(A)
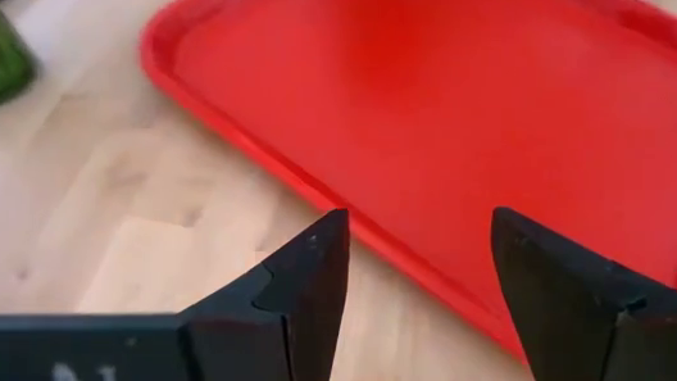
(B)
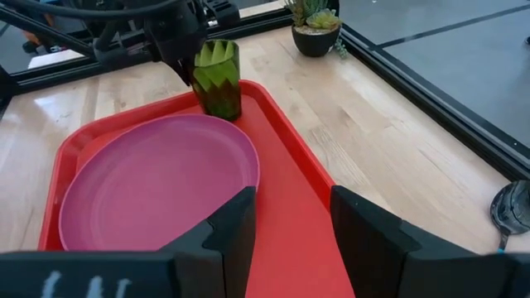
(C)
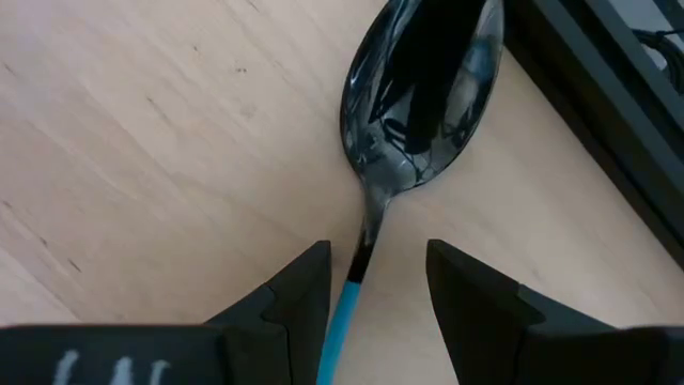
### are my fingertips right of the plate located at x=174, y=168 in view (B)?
Yes

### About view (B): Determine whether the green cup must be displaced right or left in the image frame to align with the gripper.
Right

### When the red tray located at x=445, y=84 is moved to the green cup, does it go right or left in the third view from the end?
Left

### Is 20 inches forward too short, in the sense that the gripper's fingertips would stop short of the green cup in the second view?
No

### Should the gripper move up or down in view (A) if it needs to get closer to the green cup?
Up

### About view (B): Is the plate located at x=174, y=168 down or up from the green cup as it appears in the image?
Down

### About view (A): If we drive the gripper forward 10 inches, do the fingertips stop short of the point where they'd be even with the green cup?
No

